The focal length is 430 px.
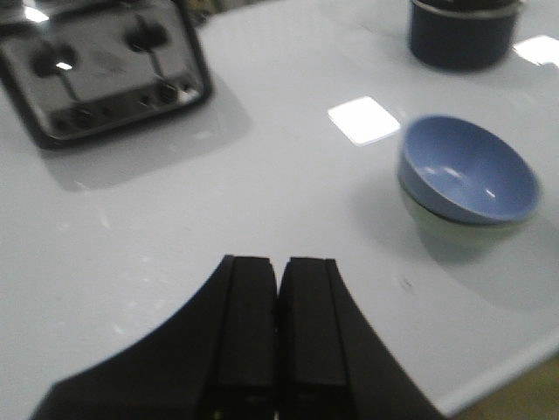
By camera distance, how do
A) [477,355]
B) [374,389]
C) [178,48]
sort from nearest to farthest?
[374,389] < [477,355] < [178,48]

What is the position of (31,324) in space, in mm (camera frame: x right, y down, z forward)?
(-236, 127, 410)

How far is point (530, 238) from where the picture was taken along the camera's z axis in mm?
433

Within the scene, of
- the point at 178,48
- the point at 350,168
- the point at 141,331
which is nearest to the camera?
the point at 141,331

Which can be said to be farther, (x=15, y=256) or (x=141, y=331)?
(x=15, y=256)

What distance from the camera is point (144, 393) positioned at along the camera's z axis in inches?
2.41

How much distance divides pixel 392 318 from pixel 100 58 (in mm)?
460

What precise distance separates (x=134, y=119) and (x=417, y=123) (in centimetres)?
38.1

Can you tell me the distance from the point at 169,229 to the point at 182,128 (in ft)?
0.648

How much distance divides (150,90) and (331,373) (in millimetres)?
578

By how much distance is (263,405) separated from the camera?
2.81 inches

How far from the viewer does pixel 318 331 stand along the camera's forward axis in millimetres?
84

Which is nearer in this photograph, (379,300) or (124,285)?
(379,300)

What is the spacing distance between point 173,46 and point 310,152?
231 mm

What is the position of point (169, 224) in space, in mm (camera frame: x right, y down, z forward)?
(-126, 39, 489)

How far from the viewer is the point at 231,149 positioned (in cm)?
58.2

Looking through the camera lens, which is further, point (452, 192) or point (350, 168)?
point (350, 168)

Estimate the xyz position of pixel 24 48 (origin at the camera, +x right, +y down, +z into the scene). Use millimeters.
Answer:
(-297, -164, 501)

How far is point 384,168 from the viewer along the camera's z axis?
52.8cm

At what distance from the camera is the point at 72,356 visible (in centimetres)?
38.3

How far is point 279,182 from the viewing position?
0.525m

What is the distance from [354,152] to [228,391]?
19.76 inches

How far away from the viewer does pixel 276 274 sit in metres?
0.429
